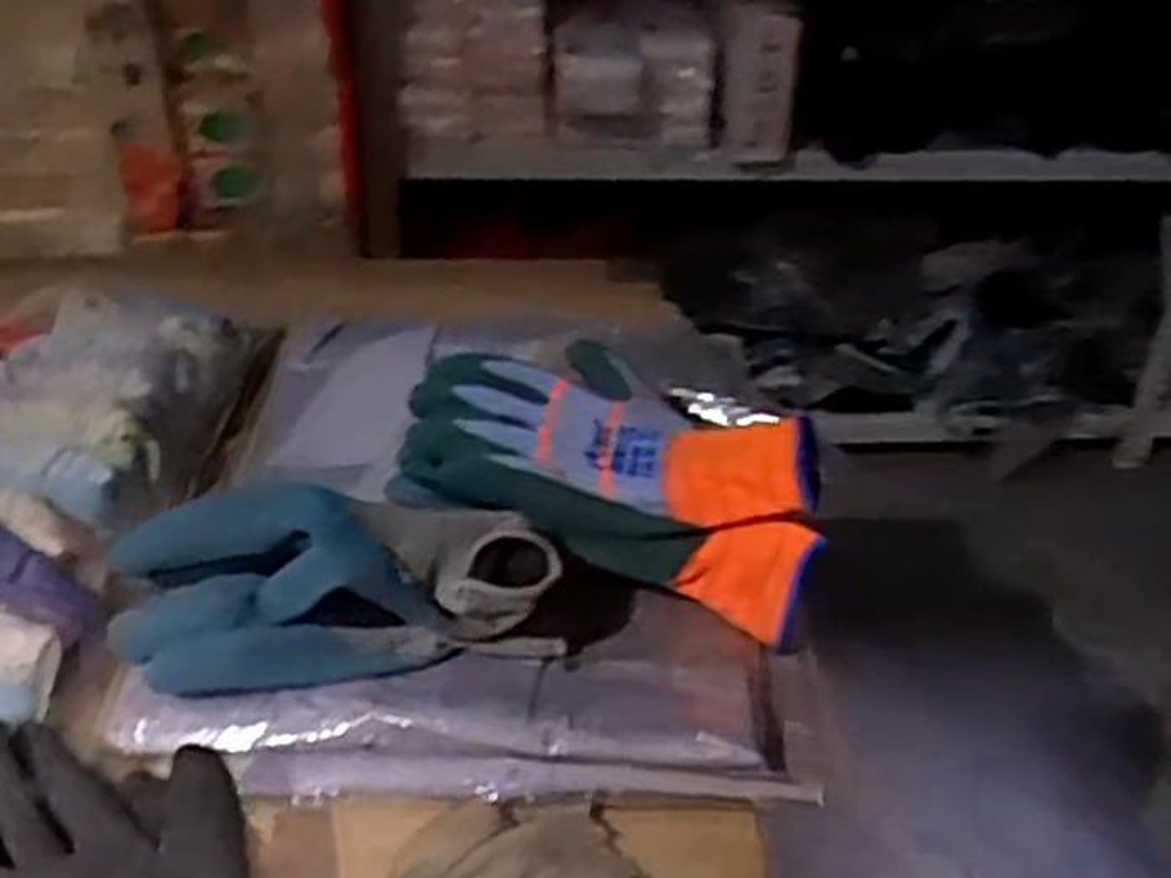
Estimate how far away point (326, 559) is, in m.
0.56
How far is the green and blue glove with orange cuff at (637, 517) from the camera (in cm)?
66.2
